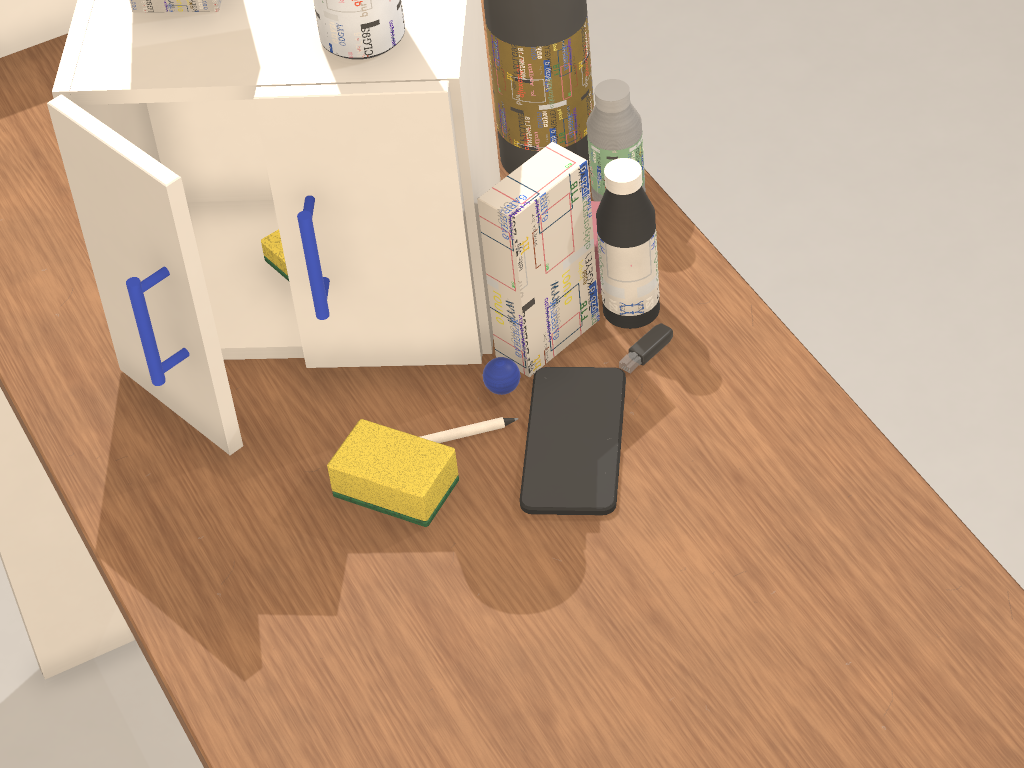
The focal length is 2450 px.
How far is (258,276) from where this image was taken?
2.110 metres

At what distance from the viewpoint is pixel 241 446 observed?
1983mm

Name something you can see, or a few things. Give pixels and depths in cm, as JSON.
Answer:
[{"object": "bottle", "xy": [627, 248], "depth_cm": 198.3}, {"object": "ball", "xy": [501, 375], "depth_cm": 198.4}]

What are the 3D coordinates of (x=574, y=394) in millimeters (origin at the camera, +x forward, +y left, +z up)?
(1989, -51, -9)

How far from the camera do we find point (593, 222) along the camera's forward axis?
2.061 metres

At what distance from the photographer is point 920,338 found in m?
3.253

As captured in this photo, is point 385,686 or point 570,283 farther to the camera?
point 570,283

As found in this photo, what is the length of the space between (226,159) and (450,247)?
0.305 metres

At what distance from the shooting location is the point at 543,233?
76.13 inches

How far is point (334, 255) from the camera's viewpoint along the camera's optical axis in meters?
1.949

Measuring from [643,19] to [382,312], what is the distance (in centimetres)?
188.6

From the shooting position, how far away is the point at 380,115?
184.3cm

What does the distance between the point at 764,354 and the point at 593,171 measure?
244 millimetres

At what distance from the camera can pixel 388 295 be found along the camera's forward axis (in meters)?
1.978

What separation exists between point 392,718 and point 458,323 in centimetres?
36.4

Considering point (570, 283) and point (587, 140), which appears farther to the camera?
point (587, 140)

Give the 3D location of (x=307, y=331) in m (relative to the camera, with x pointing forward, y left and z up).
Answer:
(2.011, 0.168, 0.043)

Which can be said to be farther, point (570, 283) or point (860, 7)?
point (860, 7)
